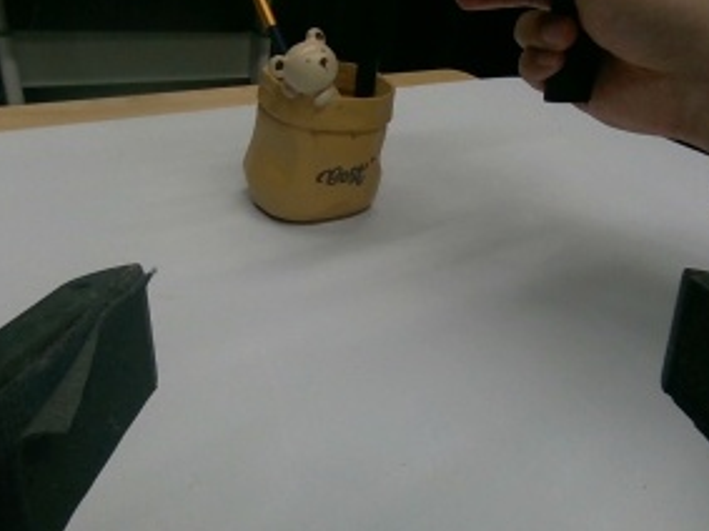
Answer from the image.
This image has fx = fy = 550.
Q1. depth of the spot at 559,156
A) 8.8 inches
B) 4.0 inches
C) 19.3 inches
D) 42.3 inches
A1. C)

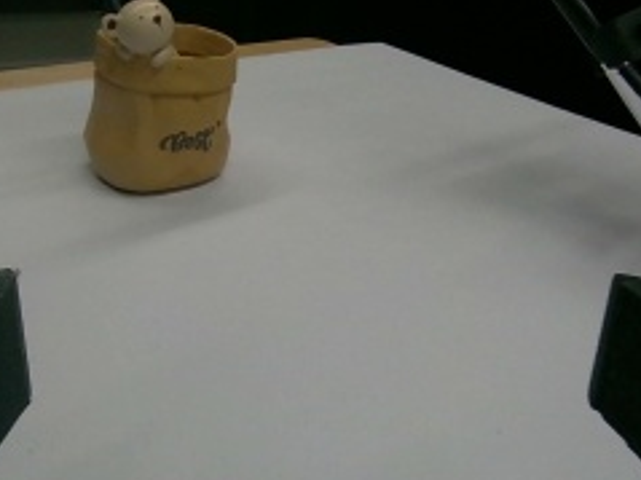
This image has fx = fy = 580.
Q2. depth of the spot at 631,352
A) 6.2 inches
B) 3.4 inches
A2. B)

